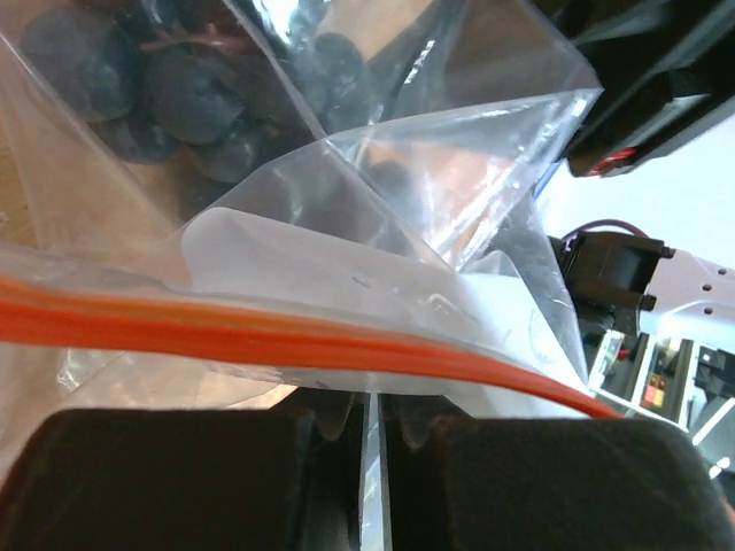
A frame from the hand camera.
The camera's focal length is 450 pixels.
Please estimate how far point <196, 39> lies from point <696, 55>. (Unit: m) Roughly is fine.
That's roughly 0.12 m.
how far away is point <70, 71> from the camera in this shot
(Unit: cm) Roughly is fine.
About 9 cm.
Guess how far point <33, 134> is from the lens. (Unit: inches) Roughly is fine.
The camera is 4 in from point <33, 134>.
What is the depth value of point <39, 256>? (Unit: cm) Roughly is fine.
10 cm or so.
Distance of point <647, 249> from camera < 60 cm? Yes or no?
Yes
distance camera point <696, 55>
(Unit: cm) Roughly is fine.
Roughly 11 cm.
